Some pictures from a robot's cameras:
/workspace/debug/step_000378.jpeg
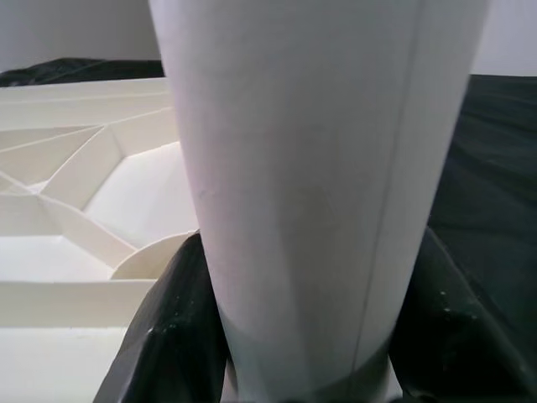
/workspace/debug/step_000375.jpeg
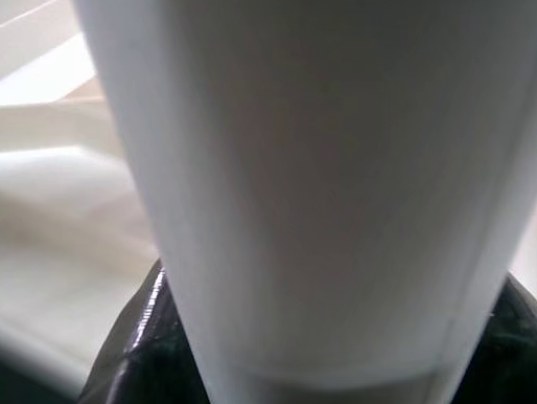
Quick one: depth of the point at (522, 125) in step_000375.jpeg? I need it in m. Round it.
0.05 m, roughly.
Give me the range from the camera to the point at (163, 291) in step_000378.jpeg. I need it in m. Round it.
I'd estimate 0.06 m.
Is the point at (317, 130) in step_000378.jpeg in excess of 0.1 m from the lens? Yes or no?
No.
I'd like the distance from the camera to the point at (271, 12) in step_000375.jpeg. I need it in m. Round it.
It's about 0.04 m away.
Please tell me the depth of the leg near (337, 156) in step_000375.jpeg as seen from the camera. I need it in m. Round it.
Roughly 0.05 m from the viewpoint.
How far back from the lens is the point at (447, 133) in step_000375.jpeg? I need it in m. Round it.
Maybe 0.05 m.
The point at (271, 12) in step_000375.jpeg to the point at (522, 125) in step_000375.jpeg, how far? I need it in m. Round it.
I'd say 0.03 m.
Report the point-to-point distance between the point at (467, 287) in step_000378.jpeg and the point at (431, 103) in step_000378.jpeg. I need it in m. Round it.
I get 0.03 m.
